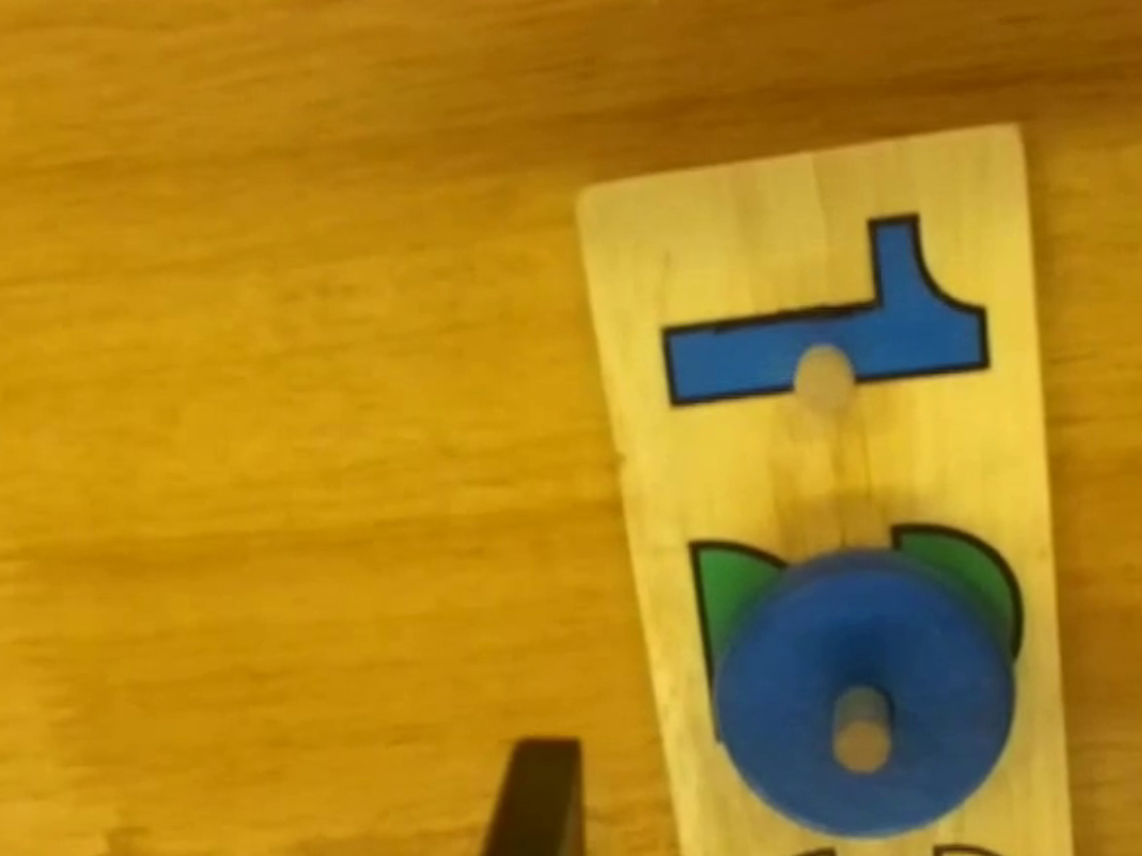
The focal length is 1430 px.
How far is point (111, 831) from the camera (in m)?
0.216
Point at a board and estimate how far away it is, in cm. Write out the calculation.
Pixel: (849, 253)
Edges: (649, 650), (1054, 610)
Apparent size = sqrt((1054 - 649)^2 + (650 - 610)^2) = 407 px
Actual size: about 5.4 cm
Distance = focal length * actual size / apparent size = 1430 * 5.4 / 407 = 19.0 cm
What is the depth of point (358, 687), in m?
0.205
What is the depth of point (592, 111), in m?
0.177
